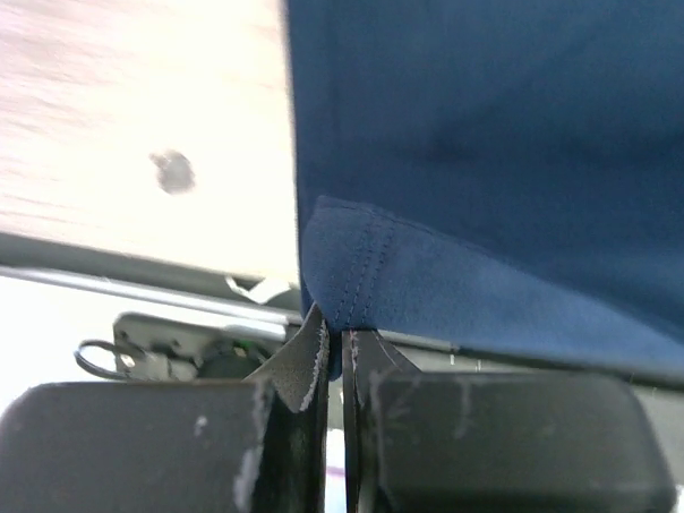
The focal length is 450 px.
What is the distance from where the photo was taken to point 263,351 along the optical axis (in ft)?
1.121

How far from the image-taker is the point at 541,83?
0.242 m

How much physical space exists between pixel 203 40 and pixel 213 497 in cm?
26.4

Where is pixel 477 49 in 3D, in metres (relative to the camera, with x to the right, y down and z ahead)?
(0.073, -0.112, 0.237)

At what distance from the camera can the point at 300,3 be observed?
0.234 meters

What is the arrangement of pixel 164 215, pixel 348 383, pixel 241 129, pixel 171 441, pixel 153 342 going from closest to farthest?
pixel 171 441, pixel 348 383, pixel 241 129, pixel 164 215, pixel 153 342

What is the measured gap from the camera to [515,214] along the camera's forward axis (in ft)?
0.858

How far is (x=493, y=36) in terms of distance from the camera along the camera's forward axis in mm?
233

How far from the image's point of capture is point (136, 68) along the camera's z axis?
25.5 cm

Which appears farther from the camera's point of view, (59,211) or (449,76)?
(59,211)

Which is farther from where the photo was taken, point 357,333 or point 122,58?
point 122,58

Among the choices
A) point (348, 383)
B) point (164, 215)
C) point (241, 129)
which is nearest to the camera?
point (348, 383)

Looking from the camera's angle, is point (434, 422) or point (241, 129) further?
point (241, 129)

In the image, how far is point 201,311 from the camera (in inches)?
13.41

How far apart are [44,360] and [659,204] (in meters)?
0.462

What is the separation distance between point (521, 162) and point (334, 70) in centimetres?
12.2

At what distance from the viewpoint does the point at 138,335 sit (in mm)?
349

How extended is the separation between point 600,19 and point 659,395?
29.3 centimetres

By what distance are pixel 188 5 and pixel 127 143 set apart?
91 mm

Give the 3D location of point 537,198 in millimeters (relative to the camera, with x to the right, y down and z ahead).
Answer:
(116, -34, 261)

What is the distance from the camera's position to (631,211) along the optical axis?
255 millimetres

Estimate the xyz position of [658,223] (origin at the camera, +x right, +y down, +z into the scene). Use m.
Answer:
(0.185, -0.019, 0.253)

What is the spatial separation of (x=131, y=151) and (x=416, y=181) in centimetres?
17.8
